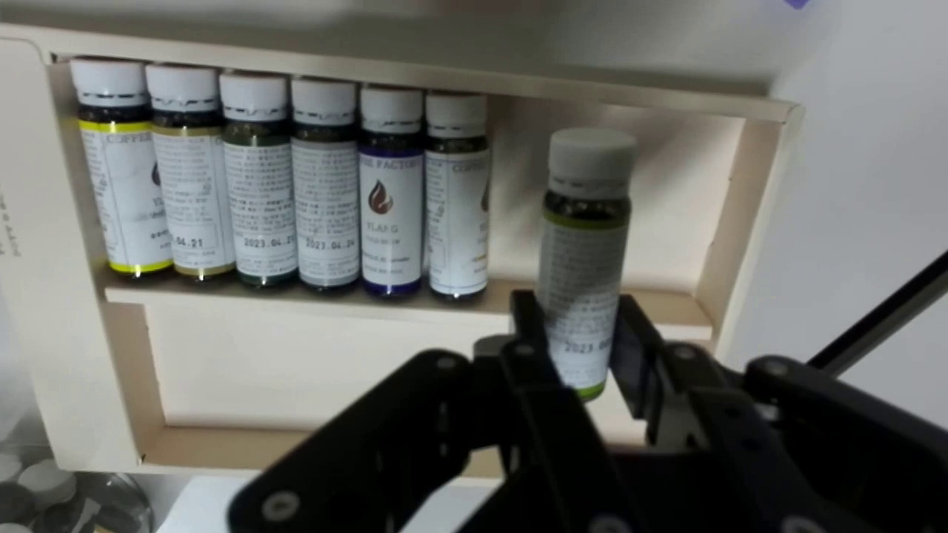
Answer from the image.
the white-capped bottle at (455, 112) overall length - 0.078 metres
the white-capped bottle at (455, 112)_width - 0.023 metres
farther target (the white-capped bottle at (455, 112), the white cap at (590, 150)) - the white-capped bottle
